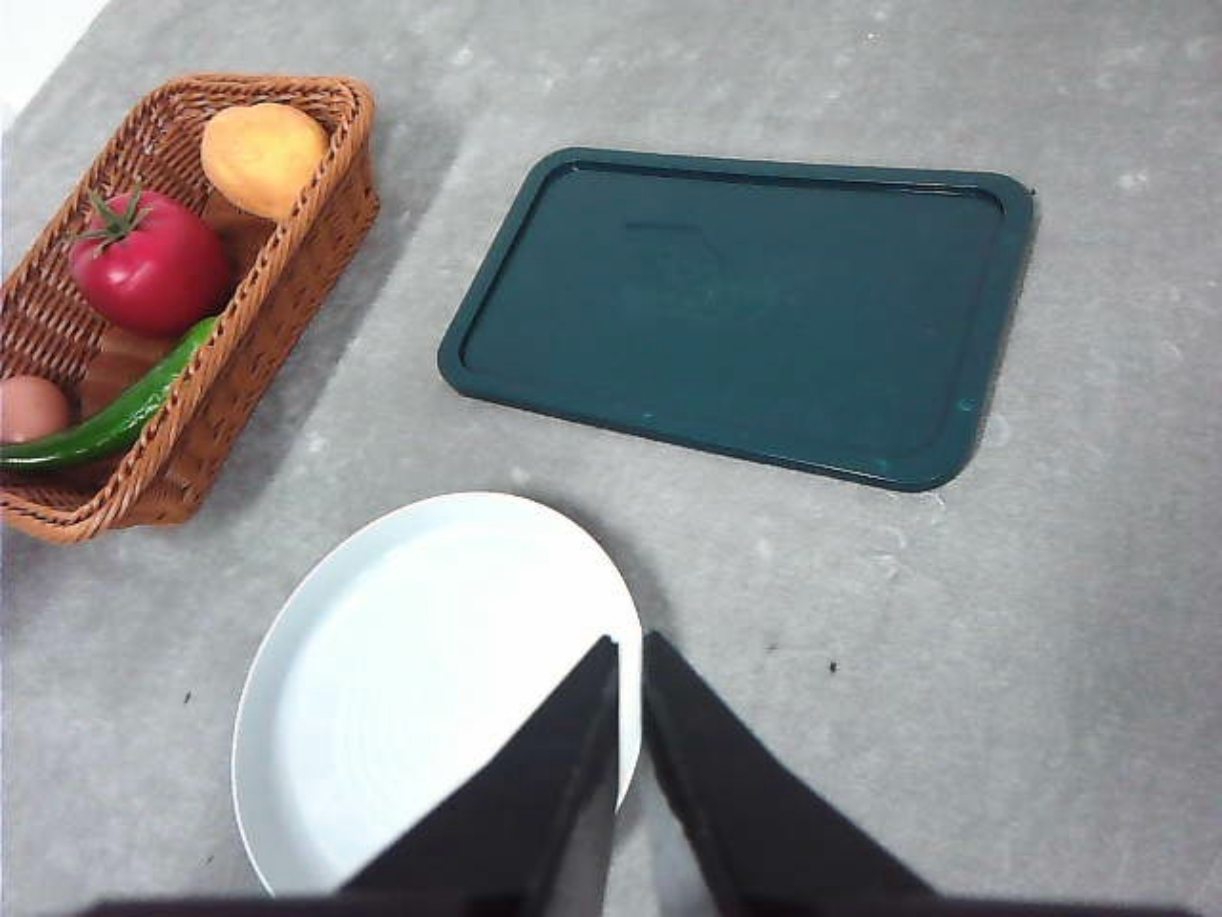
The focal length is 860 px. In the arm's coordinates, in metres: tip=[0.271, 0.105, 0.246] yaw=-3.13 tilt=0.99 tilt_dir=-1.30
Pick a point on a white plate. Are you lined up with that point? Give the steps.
White plate: pixel (430, 631)
Going straight down, the gripper lands at: (845, 868)
Offset right in the picture ~ -0.166 m
Offset up in the picture ~ 0.097 m
Picture right, in the arm's axes = (cos(yaw), sin(yaw)) = (cos(-3.13), sin(-3.13)) = (-1.000, -0.012)
Picture up, in the arm's axes = (-sin(yaw), cos(yaw)) = (0.012, -1.000)
Move = offset right * picture right + offset up * picture up = -0.166 * (-1.000, -0.012) + 0.097 * (0.012, -1.000) = (0.167, -0.095) m
Goal = tip + move = (0.271, 0.105) + (0.167, -0.095) = (0.438, 0.010) m
Length of the move = sqrt(0.167**2 + (-0.095)**2) = 0.192 m
Lined up (within 0.02 m)? 0.192 >= 0.02, so no
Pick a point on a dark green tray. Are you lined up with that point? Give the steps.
Dark green tray: pixel (795, 316)
Going straight down, the gripper lands at: (845, 868)
Offset right in the picture ~ 0.008 m, after correcting for the viewing angle (in raw pixels, the point is left of the landing spot)
Offset up in the picture ~ 0.229 m
Picture right, in the arm's axes = (cos(yaw), sin(yaw)) = (cos(-3.13), sin(-3.13)) = (-1.000, -0.012)
Picture up, in the arm's axes = (-sin(yaw), cos(yaw)) = (0.012, -1.000)
Move = offset right * picture right + offset up * picture up = 0.008 * (-1.000, -0.012) + 0.229 * (0.012, -1.000) = (-0.005, -0.229) m
Goal = tip + move = (0.271, 0.105) + (-0.005, -0.229) = (0.266, -0.124) m
Length of the move = sqrt((-0.005)**2 + (-0.229)**2) = 0.229 m
Lined up (within 0.02 m)? 0.229 >= 0.02, so no
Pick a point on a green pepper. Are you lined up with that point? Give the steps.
Green pepper: pixel (117, 425)
Going straight down, the gripper lands at: (845, 868)
Offset right in the picture ~ -0.340 m
Offset up in the picture ~ 0.213 m
Picture right, in the arm's axes = (cos(yaw), sin(yaw)) = (cos(-3.13), sin(-3.13)) = (-1.000, -0.012)
Picture up, in the arm's axes = (-sin(yaw), cos(yaw)) = (0.012, -1.000)
Move = offset right * picture right + offset up * picture up = -0.340 * (-1.000, -0.012) + 0.213 * (0.012, -1.000) = (0.343, -0.209) m
Goal = tip + move = (0.271, 0.105) + (0.343, -0.209) = (0.614, -0.104) m
Length of the move = sqrt(0.343**2 + (-0.209)**2) = 0.402 m
Lined up (within 0.02 m)? 0.402 >= 0.02, so no
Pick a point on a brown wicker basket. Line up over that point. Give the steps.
Brown wicker basket: pixel (159, 482)
Going straight down, the gripper lands at: (845, 868)
Offset right in the picture ~ -0.301 m
Offset up in the picture ~ 0.173 m
Picture right, in the arm's axes = (cos(yaw), sin(yaw)) = (cos(-3.13), sin(-3.13)) = (-1.000, -0.012)
Picture up, in the arm's axes = (-sin(yaw), cos(yaw)) = (0.012, -1.000)
Move = offset right * picture right + offset up * picture up = -0.301 * (-1.000, -0.012) + 0.173 * (0.012, -1.000) = (0.303, -0.169) m
Goal = tip + move = (0.271, 0.105) + (0.303, -0.169) = (0.574, -0.064) m
Length of the move = sqrt(0.303**2 + (-0.169)**2) = 0.347 m
Lined up already (within 0.02 m)? 0.347 >= 0.02, so no
